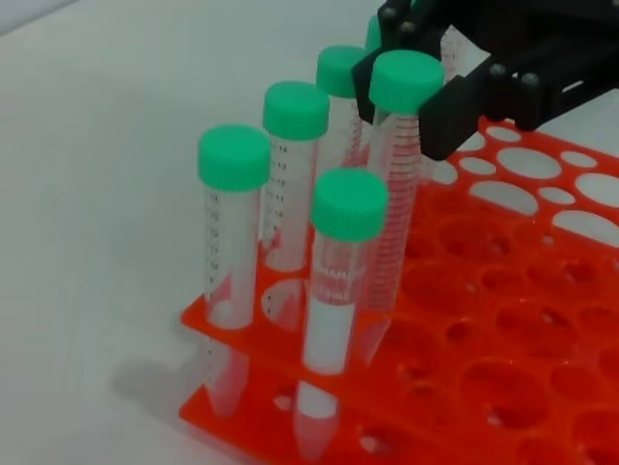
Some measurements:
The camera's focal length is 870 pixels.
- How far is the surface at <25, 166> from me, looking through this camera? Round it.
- 43 cm.
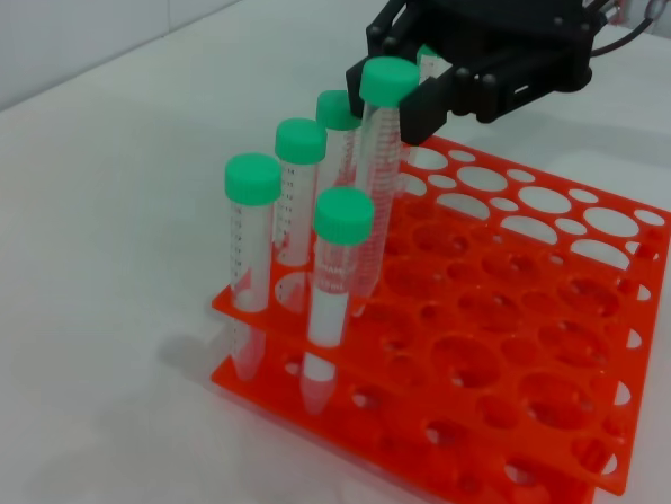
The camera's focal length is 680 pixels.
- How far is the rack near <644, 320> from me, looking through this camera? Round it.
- 32 cm.
